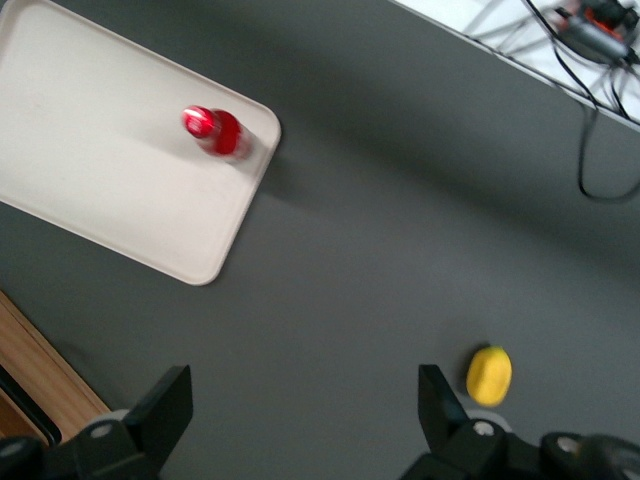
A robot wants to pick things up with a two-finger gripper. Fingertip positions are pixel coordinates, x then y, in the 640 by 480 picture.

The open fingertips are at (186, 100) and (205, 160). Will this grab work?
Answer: Yes

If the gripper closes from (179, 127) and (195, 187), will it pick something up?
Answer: No

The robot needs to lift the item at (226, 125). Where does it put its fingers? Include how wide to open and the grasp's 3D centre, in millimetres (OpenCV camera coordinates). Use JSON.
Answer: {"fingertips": [[207, 89], [216, 164]], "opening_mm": 79, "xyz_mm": [-120, -120, 408]}

